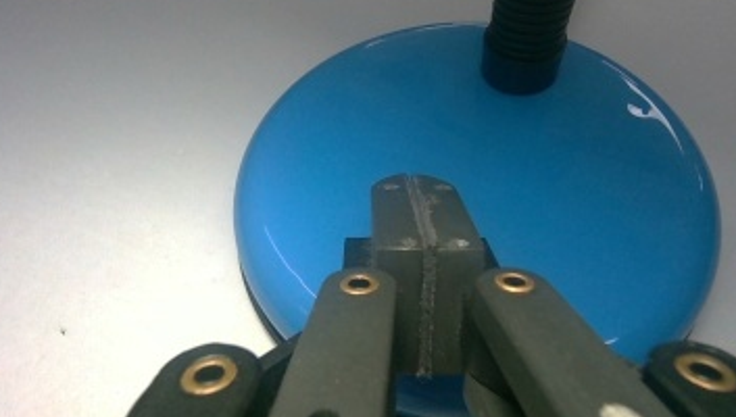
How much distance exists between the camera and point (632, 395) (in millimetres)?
49

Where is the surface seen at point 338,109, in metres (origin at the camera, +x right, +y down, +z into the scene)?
(-0.009, -0.031, 0.143)

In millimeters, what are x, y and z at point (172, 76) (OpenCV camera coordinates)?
(-86, -58, 200)

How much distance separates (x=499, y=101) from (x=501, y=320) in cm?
9.3

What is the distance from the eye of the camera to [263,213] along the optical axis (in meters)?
0.125

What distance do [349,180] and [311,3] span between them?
0.439 feet

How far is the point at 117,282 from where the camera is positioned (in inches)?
5.66

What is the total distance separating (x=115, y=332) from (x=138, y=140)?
7.9cm

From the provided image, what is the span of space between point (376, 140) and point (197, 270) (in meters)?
0.070

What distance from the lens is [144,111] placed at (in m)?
0.188

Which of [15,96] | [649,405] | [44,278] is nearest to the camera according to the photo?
[649,405]

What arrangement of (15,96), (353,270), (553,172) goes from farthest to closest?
(15,96), (553,172), (353,270)

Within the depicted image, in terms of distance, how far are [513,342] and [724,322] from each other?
101mm

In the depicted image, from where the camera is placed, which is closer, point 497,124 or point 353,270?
point 353,270

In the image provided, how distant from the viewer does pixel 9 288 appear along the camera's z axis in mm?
146

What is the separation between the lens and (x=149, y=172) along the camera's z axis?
6.66 inches

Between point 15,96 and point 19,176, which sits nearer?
point 19,176

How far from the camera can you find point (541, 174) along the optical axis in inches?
4.87

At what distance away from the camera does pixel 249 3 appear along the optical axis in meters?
0.227

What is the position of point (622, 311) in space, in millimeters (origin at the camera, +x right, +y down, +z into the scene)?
(59, 24, 103)

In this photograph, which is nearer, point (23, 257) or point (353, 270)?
point (353, 270)

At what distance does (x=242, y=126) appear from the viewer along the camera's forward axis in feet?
0.587

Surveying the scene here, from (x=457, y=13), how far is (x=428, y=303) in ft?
0.552
